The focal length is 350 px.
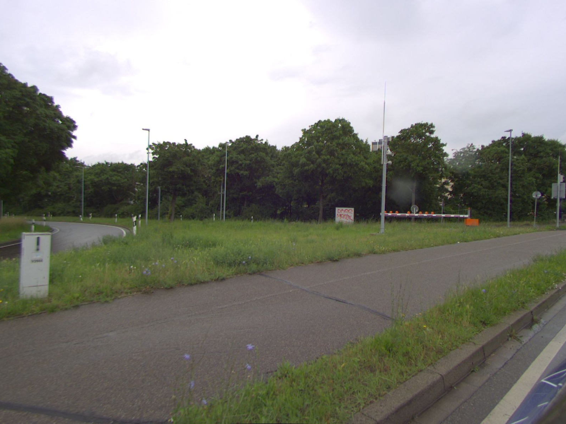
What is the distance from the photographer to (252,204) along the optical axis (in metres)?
51.0

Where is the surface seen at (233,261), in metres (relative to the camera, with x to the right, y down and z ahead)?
(-1.05, 1.00, 7.41)

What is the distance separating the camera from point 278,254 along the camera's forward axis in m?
8.57

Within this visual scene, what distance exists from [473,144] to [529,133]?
7134mm

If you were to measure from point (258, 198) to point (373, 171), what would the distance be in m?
18.0

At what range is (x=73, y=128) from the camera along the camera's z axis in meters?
27.2

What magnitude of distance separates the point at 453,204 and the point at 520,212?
333 inches

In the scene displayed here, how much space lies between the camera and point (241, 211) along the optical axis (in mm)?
51003

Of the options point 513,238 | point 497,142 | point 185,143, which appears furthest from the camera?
point 497,142

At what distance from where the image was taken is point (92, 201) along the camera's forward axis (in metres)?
75.0

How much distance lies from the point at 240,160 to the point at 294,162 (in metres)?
8.56

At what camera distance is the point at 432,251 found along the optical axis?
1101 centimetres

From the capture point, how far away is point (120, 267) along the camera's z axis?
6930 millimetres

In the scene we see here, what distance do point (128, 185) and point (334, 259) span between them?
75.8 m

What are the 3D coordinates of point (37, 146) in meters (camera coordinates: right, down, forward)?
(-16.42, -4.20, 22.87)

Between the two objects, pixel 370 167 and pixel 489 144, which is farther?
pixel 489 144

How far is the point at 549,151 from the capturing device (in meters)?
48.9

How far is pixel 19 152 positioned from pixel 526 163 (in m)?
53.9

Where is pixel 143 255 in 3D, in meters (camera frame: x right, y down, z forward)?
(-3.11, 0.94, 7.73)

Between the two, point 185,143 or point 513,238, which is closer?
point 513,238

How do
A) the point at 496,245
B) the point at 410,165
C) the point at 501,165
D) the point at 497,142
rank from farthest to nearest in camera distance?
the point at 497,142
the point at 501,165
the point at 410,165
the point at 496,245

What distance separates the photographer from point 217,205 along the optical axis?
53.0 metres

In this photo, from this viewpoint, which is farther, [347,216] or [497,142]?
[497,142]
